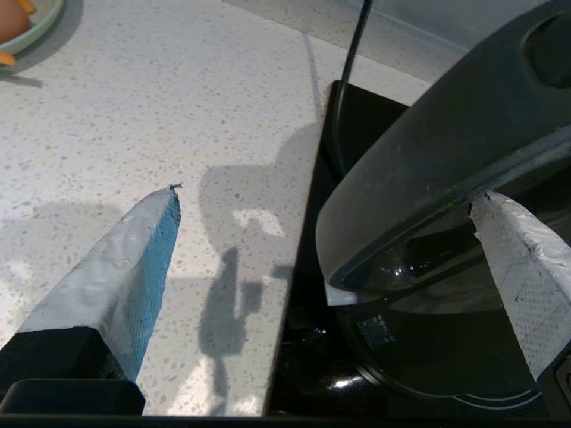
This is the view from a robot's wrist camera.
The point at [36, 203] is at a depth of 0.27 m.
The point at [385, 405] is at a depth of 0.27 m.
The point at [482, 81] is at a depth of 0.09 m.
